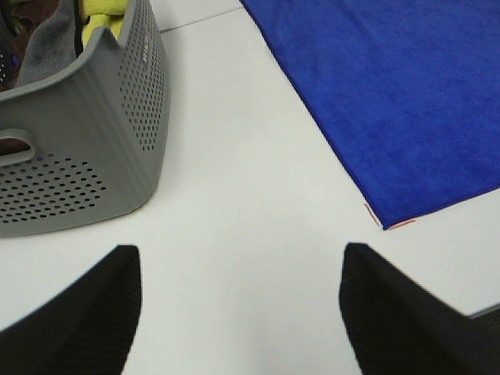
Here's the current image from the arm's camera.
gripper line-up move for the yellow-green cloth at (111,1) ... left by 14 centimetres, then up by 8 centimetres
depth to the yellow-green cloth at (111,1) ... 48 centimetres
